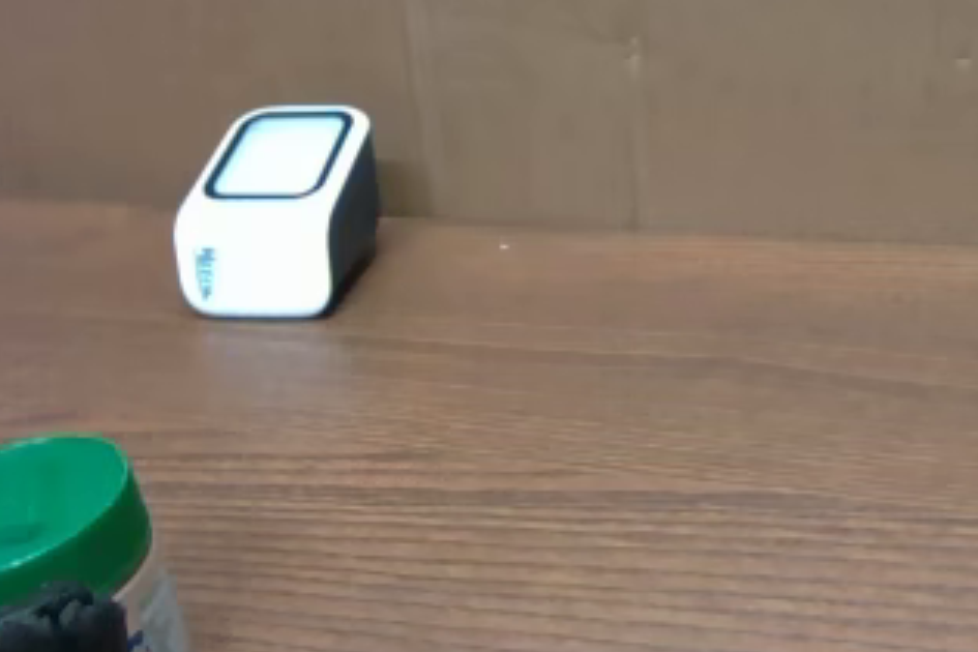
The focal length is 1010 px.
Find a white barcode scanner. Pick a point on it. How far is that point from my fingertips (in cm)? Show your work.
Where the fingertips would meet: pixel (637, 635), depth ~ 9.5 cm
White barcode scanner: pixel (280, 212), depth ~ 54.9 cm
Forward = object depth - fingertip depth = 54.9 - 9.5 = 45.4 cm
Right of the fingertips ~ -19.6 cm
Down from the fingertips ~ -6.4 cm
Total distance = sqrt(forward**2 + right**2 + down**2) = sqrt(45.4**2 + (-19.6)**2 + (-6.4)**2) = 49.9 cm
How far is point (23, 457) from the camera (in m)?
0.305
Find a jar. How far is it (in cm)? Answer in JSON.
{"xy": [23, 520], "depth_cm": 27.8}
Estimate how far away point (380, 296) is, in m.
0.589
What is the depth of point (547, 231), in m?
0.668
